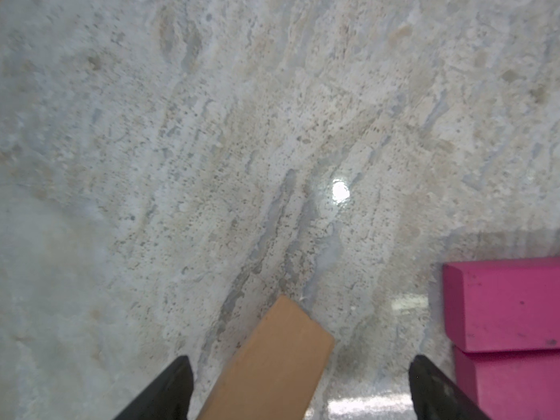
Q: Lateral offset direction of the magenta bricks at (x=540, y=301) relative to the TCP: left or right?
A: Right
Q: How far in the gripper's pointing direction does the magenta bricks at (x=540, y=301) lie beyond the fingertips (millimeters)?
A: 11 millimeters
